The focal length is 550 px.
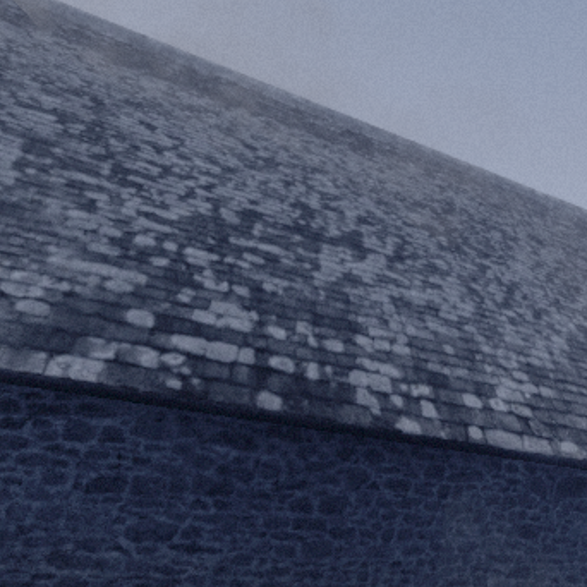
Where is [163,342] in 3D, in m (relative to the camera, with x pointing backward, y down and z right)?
(-7.33, 0.61, -1.55)

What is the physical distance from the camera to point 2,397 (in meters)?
6.64

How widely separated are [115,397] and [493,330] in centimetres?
656

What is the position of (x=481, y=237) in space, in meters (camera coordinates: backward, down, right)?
(-12.29, -1.31, 4.44)

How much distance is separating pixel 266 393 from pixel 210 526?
1.75 m

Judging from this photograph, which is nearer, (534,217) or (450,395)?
(450,395)

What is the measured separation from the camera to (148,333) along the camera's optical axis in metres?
7.34

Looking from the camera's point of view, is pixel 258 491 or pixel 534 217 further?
pixel 534 217

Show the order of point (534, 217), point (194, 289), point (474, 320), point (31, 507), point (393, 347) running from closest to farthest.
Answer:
point (31, 507), point (194, 289), point (393, 347), point (474, 320), point (534, 217)

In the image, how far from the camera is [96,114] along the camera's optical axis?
1051 centimetres

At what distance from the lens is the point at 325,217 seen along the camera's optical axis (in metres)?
10.6

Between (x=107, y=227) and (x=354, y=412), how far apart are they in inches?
174

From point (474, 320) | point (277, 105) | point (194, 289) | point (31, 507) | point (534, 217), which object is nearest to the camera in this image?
point (31, 507)

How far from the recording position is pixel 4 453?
6.68m

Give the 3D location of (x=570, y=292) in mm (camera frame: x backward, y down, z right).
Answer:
(-11900, -15, 6490)

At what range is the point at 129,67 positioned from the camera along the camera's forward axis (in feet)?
40.0

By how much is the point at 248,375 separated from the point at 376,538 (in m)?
3.00

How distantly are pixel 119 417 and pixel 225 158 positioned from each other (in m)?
5.73

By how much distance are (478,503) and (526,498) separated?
90 centimetres

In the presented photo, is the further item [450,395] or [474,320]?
[474,320]

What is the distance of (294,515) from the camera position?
7.47 meters

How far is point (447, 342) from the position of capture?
9.18 m

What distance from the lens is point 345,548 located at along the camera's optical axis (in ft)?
25.1
